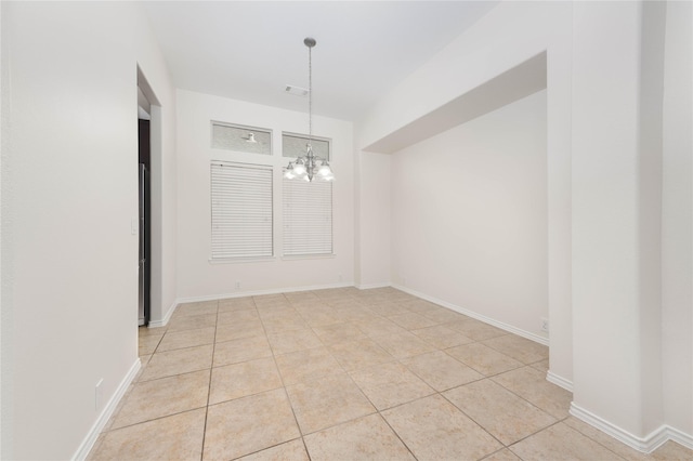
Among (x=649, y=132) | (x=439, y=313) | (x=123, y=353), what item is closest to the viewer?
(x=649, y=132)

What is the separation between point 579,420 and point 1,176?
322cm

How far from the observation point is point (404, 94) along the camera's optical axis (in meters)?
3.96

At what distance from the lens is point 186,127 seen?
4.34 metres

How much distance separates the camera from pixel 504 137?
10.6ft

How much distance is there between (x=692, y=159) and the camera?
1545 mm

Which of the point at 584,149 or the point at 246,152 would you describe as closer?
the point at 584,149

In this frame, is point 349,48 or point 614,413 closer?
point 614,413

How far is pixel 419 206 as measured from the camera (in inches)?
186

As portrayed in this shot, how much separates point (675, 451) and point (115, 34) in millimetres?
4535

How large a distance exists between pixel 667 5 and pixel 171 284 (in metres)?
5.49

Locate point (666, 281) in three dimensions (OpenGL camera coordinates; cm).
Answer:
(195, -31, -161)

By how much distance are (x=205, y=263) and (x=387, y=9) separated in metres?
4.34

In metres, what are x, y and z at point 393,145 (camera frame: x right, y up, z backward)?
(0.88, 1.59, -4.95)

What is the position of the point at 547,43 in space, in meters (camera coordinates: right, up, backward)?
(1.66, 1.54, -2.19)

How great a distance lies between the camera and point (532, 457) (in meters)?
1.46

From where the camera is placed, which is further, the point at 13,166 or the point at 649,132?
the point at 649,132

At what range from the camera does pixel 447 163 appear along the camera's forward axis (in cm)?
410

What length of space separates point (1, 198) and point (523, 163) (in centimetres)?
392

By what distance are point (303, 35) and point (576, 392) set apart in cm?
412

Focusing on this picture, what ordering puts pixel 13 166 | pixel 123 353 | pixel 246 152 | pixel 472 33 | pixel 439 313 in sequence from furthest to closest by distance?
pixel 246 152
pixel 439 313
pixel 472 33
pixel 123 353
pixel 13 166

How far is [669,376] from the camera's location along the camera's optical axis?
1.60 metres

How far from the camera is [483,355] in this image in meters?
2.60
